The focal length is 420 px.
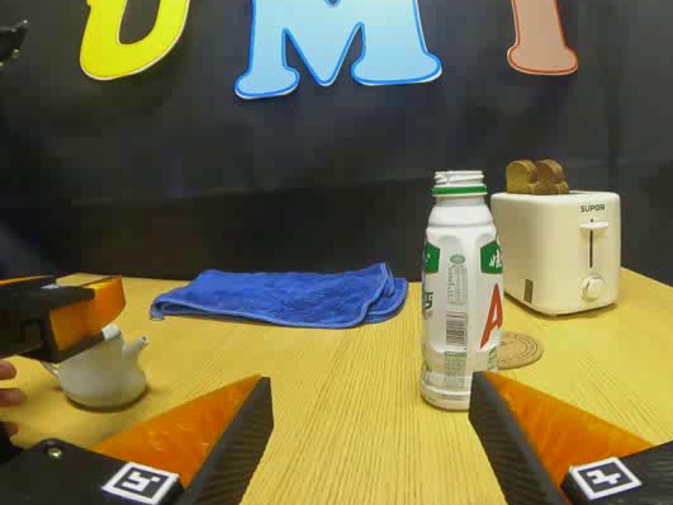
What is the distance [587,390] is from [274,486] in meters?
0.256

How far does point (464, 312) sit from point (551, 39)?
2.117ft

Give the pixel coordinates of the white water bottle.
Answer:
[460,298]

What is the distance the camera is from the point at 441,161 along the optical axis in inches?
25.08

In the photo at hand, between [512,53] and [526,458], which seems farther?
[512,53]

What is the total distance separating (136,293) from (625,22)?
3.652 ft

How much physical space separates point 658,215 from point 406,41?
60.3 cm

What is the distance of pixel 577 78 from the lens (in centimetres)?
57.8

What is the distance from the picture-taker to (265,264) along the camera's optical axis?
0.714 metres

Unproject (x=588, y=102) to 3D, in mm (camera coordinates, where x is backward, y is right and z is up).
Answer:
(-586, 463, 302)

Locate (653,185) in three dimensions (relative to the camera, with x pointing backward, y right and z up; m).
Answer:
(-0.578, 0.595, 0.123)

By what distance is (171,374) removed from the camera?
368 mm

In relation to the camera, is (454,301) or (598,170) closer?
(454,301)

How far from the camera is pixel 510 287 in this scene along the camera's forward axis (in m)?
0.543

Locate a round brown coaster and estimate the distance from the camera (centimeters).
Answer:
(517,350), 37.4 centimeters

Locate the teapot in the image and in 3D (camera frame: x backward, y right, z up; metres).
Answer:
[102, 372], at (-0.276, -0.191, -0.116)

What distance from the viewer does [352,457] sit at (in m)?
0.244

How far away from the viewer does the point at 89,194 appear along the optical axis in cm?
72.3

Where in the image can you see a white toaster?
[564,251]

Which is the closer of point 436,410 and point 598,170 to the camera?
point 436,410

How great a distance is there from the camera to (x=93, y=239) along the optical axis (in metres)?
0.752
